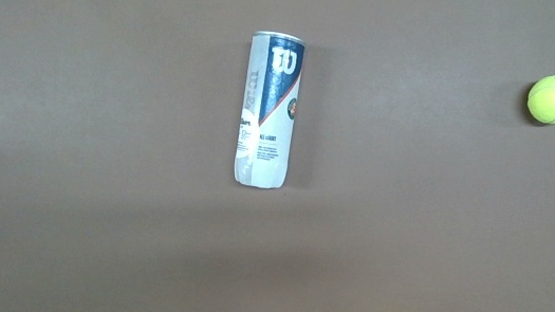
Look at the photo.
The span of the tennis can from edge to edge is 73 mm.
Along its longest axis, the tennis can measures 211 mm.
